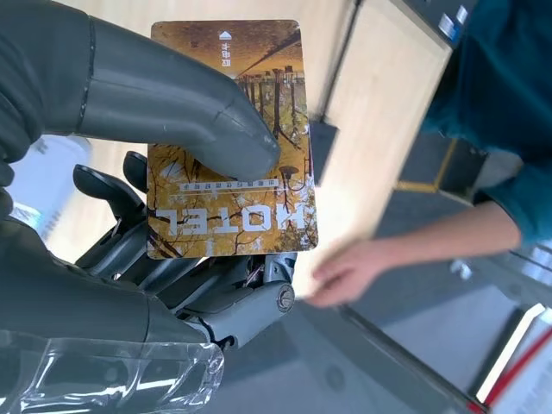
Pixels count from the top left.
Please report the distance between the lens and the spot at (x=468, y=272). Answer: around 3.61 m
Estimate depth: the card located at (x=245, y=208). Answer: around 0.12 m
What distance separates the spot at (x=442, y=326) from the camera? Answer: around 3.71 m
